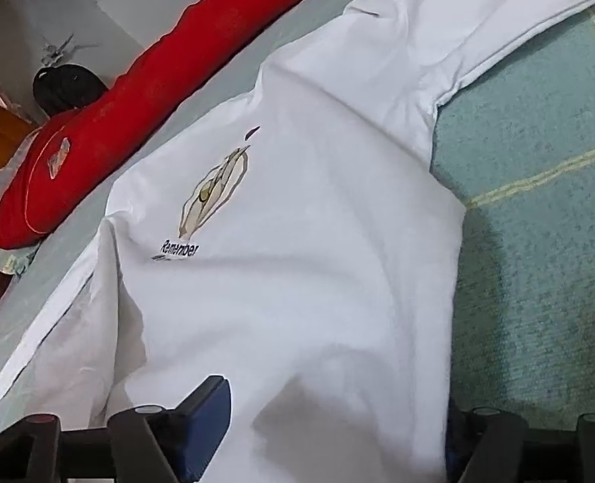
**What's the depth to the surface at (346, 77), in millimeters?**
approx. 314 mm

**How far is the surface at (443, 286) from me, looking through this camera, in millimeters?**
approx. 144 mm

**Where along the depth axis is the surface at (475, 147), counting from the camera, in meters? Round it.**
approx. 0.20 m

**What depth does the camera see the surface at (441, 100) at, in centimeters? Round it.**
approx. 23 cm

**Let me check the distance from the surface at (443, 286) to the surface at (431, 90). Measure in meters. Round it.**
approx. 0.13 m

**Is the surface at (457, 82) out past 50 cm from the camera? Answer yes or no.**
no

